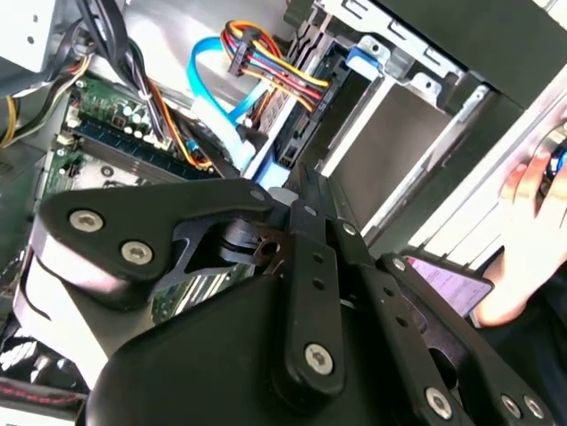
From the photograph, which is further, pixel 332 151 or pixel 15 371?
pixel 15 371

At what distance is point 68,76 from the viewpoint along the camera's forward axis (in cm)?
29.0

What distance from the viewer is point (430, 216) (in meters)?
0.209

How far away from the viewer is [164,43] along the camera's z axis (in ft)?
1.004

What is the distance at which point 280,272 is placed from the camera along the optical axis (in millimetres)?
92

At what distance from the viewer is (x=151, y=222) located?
80mm

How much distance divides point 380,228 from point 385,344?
14.6cm

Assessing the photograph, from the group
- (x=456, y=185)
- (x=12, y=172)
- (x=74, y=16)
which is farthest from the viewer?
(x=12, y=172)

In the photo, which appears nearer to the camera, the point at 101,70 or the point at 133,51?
the point at 133,51

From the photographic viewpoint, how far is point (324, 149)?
0.207 m

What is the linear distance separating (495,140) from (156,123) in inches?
9.14

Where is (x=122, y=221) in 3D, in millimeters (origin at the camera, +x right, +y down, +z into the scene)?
(-35, 2, 76)

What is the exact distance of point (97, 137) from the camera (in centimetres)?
30.3

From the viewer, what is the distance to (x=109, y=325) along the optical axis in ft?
0.216

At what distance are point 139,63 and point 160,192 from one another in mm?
197

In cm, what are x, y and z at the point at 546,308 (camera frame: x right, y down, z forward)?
(36.6, 13.3, 48.9)

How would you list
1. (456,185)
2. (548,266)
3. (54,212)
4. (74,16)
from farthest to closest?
(548,266)
(74,16)
(456,185)
(54,212)

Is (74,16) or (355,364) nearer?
(355,364)

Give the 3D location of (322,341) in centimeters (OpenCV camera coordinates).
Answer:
(0.7, 2.5, 6.8)

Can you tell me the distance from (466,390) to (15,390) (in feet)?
1.179

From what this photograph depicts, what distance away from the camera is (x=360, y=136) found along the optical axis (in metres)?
0.336
